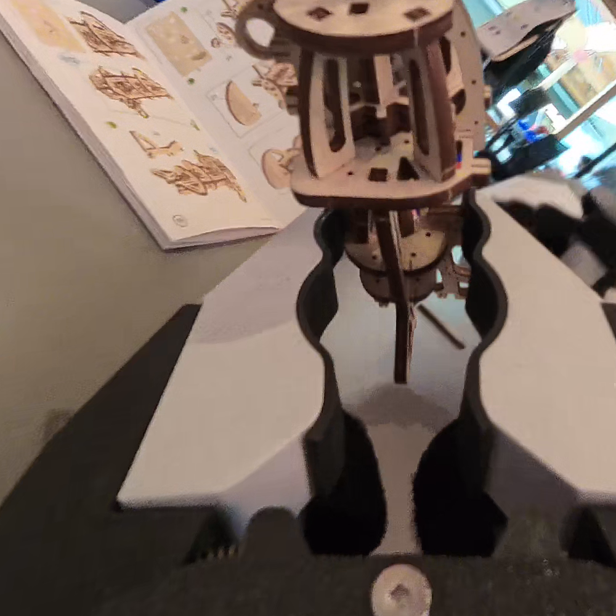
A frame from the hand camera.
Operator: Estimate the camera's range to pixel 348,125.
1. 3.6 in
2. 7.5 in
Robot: 1
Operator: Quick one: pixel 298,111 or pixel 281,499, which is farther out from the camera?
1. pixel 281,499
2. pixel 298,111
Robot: 2
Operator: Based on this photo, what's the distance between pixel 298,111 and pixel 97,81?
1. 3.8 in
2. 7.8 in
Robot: 2
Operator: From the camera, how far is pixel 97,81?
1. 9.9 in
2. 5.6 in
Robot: 1
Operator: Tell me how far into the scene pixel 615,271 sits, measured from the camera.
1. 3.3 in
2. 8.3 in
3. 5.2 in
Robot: 2
